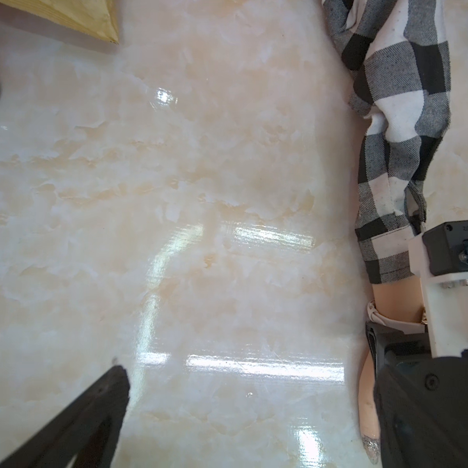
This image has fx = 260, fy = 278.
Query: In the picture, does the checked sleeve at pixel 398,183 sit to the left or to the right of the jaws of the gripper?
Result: Right
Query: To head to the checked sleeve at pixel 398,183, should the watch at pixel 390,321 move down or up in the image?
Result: Up
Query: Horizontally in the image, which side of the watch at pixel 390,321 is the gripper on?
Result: Left
